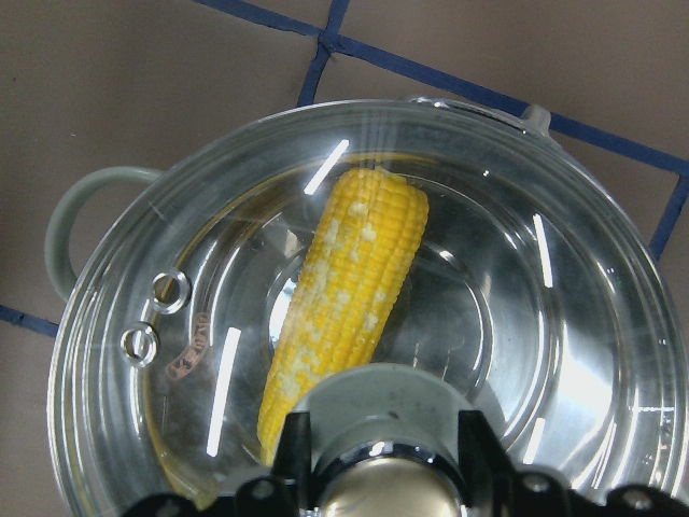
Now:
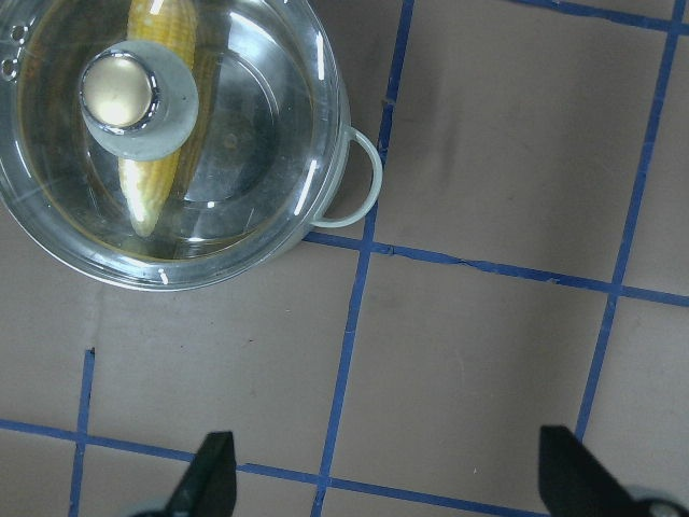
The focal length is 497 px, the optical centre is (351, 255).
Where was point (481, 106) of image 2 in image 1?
out of view
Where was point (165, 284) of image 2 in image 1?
out of view
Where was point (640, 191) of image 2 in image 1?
out of view
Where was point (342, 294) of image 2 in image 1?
out of view
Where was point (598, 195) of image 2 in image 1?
out of view
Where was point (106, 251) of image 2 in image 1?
out of view
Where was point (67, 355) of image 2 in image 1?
out of view
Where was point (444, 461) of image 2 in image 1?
out of view
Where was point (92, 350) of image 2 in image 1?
out of view
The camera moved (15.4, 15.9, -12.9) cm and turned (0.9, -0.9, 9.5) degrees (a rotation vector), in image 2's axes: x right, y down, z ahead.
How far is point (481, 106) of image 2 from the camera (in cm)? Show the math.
Same point in image 1: out of view, so can't triangulate
Estimated depth ≈ 44.9 cm
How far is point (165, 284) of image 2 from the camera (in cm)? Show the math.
Same point in image 1: out of view, so can't triangulate
Estimated depth ≈ 34.2 cm
